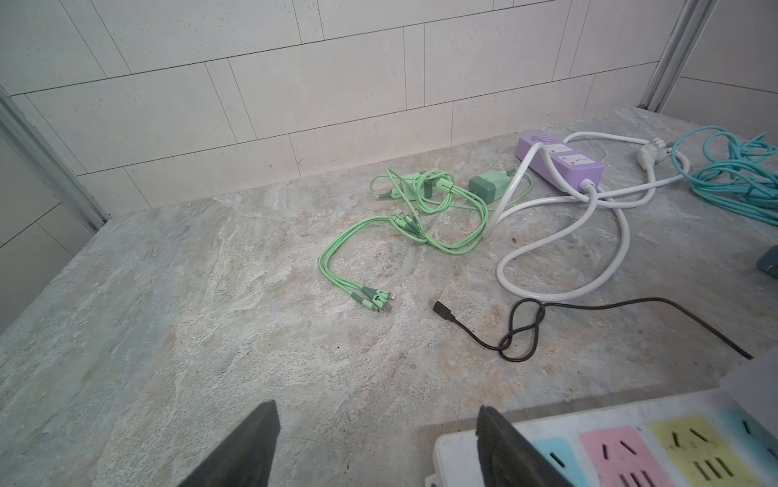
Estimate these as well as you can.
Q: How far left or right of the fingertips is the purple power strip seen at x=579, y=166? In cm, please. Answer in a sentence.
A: Measured sideways from the fingers, the position of the purple power strip seen at x=579, y=166 is 27.8 cm to the right.
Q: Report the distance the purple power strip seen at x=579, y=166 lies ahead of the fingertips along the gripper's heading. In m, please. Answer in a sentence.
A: The forward distance from the fingertips along the tool axis to the purple power strip seen at x=579, y=166 is 0.312 m.
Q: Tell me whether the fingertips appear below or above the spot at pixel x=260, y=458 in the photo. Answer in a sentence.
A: The fingertips appear above the spot at pixel x=260, y=458 in the photo.
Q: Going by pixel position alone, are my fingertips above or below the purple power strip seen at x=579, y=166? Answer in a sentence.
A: The fingertips appear below the purple power strip seen at x=579, y=166 in the image.
